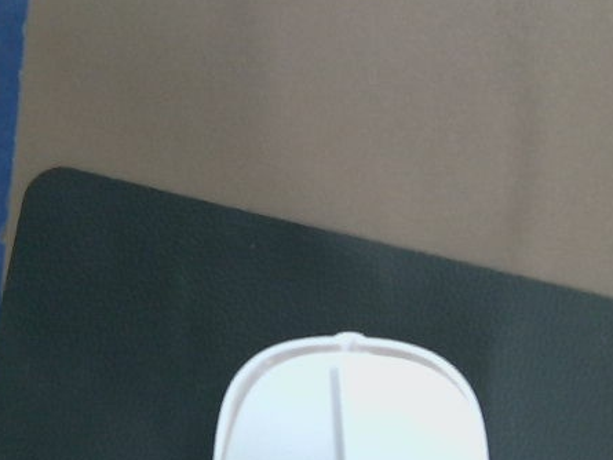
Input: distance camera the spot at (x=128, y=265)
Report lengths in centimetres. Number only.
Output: 17.5
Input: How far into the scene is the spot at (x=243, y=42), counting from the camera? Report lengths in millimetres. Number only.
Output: 176
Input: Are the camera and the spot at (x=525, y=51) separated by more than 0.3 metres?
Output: no
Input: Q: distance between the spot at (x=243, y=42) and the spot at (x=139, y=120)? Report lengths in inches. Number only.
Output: 1.4
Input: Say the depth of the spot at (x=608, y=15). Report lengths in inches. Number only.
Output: 6.9
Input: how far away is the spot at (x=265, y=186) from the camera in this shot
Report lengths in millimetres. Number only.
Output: 175
